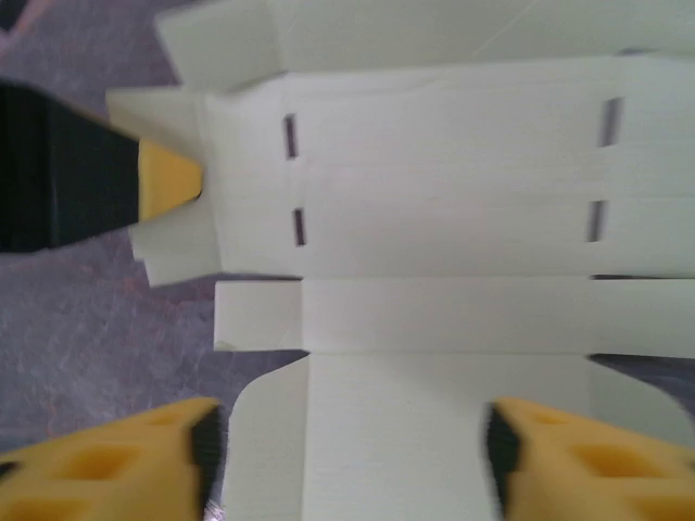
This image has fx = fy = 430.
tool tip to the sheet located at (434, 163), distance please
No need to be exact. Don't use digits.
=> one hundred thirty-seven millimetres
